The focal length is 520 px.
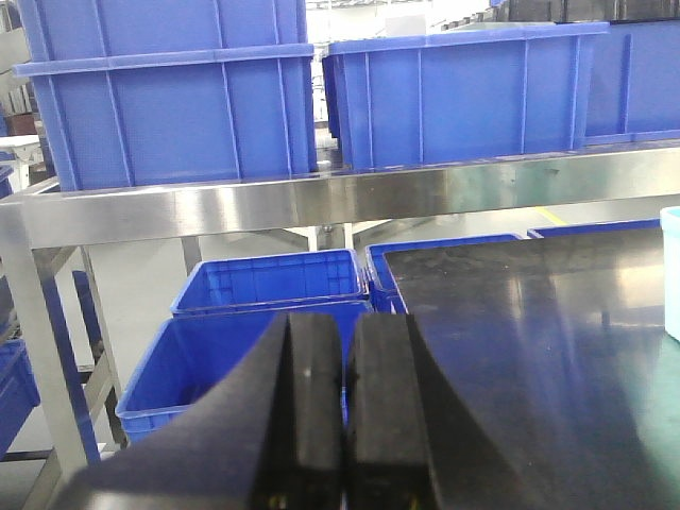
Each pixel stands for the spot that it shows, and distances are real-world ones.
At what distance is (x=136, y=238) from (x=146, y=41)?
23.3cm

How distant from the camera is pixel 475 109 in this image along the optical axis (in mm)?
680

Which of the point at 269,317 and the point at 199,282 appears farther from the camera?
the point at 199,282

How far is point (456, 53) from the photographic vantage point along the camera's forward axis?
66.0 cm

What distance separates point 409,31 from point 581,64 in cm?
48.5

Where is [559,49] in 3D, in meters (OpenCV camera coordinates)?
(0.291, -0.229, 0.665)

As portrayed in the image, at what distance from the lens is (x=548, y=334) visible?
43.9 centimetres

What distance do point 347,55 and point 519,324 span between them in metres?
0.383

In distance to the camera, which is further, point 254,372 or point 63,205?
point 63,205

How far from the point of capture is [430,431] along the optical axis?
0.077 m

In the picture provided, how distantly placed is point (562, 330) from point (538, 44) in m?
0.393

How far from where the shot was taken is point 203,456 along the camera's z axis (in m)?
0.064

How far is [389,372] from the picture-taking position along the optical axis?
93 millimetres

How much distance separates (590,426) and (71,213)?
56.8 centimetres

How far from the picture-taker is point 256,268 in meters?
1.388

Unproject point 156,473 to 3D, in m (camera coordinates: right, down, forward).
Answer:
(-0.019, 0.027, 0.059)

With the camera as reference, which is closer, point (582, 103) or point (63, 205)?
point (63, 205)

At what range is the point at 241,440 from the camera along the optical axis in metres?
0.068

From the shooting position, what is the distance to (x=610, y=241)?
0.629 metres

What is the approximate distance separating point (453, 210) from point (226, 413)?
59.9cm

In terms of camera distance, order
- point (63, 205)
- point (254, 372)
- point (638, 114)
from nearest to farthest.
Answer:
point (254, 372) < point (63, 205) < point (638, 114)

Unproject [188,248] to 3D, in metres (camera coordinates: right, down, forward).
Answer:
(-0.371, 0.045, 1.393)

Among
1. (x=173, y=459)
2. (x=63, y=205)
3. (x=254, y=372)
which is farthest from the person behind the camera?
(x=63, y=205)
